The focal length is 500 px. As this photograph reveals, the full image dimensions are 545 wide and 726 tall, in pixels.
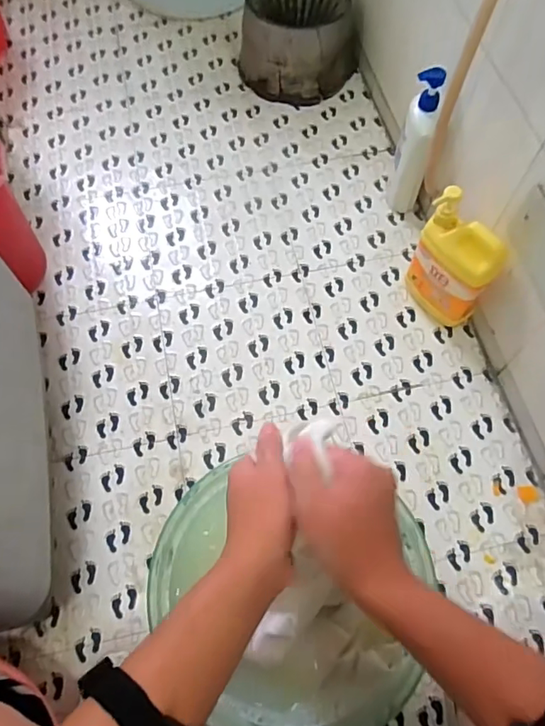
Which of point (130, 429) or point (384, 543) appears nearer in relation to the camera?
point (384, 543)

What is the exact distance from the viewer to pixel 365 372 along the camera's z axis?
37.25 inches

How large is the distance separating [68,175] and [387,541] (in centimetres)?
113.2

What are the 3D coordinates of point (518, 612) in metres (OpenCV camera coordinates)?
(0.384, 0.390, 0.758)

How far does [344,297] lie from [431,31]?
50.1 cm

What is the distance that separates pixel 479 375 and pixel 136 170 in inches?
34.31

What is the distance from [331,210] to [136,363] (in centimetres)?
54.1

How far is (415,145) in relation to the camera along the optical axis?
0.956 meters

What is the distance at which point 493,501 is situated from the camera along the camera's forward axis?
2.748ft

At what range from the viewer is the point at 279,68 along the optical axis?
120.8 cm

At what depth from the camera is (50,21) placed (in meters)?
1.402

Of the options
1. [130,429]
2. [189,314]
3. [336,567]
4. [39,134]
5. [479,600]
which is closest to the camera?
[336,567]

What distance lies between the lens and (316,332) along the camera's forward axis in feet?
3.221

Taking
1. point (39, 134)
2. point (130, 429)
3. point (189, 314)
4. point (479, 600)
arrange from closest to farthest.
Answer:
point (479, 600), point (130, 429), point (189, 314), point (39, 134)

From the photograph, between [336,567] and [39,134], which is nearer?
[336,567]

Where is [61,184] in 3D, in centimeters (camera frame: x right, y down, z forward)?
(-48.0, -40.3, 115.9)

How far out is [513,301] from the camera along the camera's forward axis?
2.778ft

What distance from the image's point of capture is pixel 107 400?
928 millimetres

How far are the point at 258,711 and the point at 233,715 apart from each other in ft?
0.092

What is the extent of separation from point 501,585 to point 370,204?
799 mm

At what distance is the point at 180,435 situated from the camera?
89.9cm

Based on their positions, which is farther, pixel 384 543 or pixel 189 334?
pixel 189 334

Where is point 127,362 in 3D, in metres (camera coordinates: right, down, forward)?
(-0.280, 0.001, 0.965)
